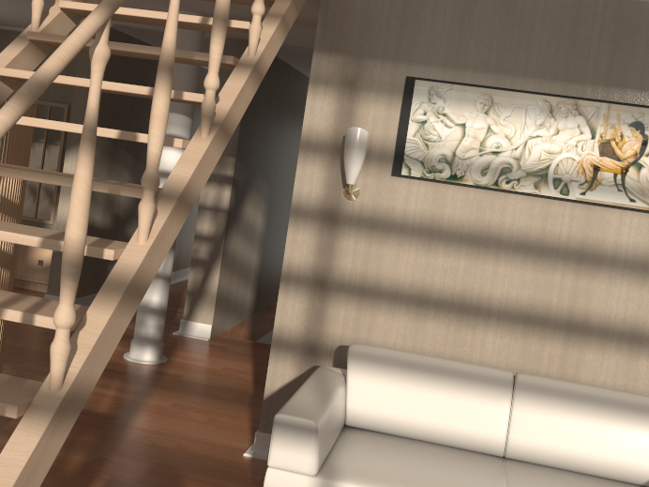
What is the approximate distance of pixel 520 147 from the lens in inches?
155

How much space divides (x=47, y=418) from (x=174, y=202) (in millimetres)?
813

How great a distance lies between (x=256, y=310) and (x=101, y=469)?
14.0 feet

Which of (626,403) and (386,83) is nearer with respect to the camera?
(626,403)

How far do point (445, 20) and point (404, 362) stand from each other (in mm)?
1644

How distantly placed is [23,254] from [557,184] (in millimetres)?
5227

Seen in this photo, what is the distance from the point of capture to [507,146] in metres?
3.95

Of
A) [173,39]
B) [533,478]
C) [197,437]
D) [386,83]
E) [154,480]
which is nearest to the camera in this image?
[173,39]

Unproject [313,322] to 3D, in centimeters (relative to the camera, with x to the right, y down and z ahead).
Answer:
(-5, 39, 420)

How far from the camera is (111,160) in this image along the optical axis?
7.11 meters

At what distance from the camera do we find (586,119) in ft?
12.7

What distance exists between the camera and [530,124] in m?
3.93

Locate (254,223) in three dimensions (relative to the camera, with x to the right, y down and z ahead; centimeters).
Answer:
(-63, -18, 746)

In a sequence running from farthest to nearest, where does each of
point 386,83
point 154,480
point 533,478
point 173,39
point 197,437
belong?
point 197,437 > point 386,83 > point 154,480 > point 533,478 > point 173,39

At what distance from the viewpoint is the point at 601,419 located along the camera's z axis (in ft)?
11.5

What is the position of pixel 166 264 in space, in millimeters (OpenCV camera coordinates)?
(-1082, 140, 5702)

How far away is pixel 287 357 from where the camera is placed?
4235 millimetres

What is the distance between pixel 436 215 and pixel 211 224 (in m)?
2.95

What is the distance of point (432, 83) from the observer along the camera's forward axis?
400 centimetres

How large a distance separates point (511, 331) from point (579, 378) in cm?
38

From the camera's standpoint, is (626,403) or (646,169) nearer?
(626,403)

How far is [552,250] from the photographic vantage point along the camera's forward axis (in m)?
3.96
